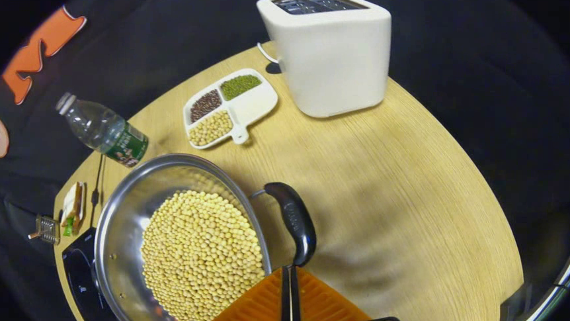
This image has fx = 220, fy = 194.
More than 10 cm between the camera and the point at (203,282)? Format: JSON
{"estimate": true}
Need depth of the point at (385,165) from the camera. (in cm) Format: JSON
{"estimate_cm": 21.6}
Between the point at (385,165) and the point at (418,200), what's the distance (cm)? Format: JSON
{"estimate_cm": 5.7}
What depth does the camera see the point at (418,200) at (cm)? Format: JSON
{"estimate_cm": 18.6}
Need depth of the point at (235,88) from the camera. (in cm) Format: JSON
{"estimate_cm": 34.2}
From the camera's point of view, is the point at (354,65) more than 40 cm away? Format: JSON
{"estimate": false}
